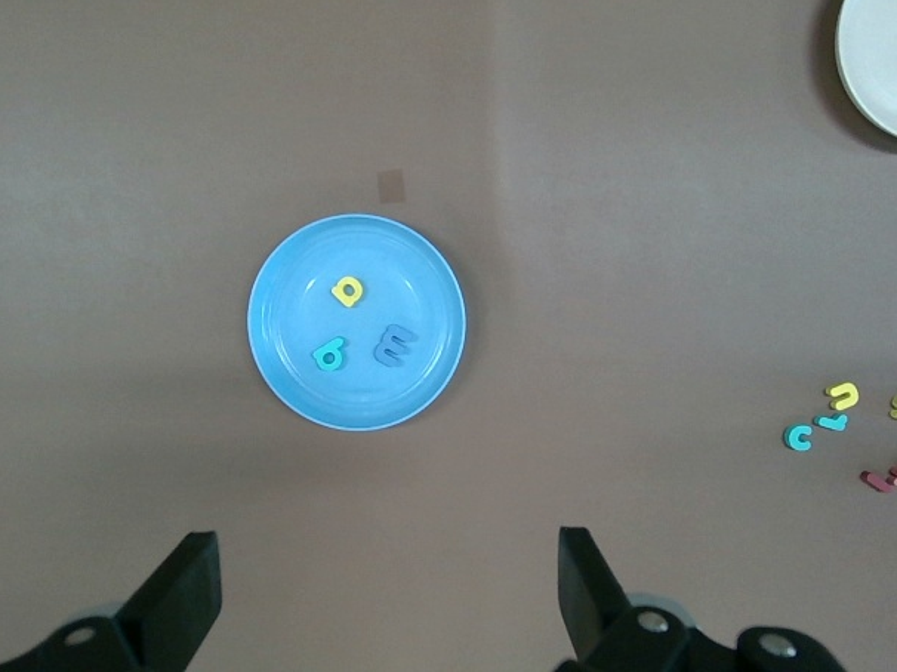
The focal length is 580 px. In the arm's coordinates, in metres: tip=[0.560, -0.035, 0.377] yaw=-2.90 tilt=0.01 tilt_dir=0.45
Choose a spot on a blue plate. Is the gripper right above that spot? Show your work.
Blue plate: pixel (283, 361)
Spot straight below the gripper: (423, 352)
Error right in the image: about -0.130 m
Error up in the image: about -0.006 m
Image right, in the arm's axes = (cos(yaw), sin(yaw)) = (cos(-2.90), sin(-2.90)) = (-0.971, -0.239)
Image up, in the arm's axes = (-sin(yaw), cos(yaw)) = (0.239, -0.971)
Move = error right * image right + error up * image up = -0.130 * (-0.971, -0.239) + (-0.006) * (0.239, -0.971) = (0.125, 0.037) m
New position = tip + move = (0.560, -0.035) + (0.125, 0.037) = (0.685, 0.002) m
Distance to move = sqrt(0.125^2 + 0.037^2) = 0.130 m
Lined up (within 0.02 m)? 0.130 >= 0.02, so no
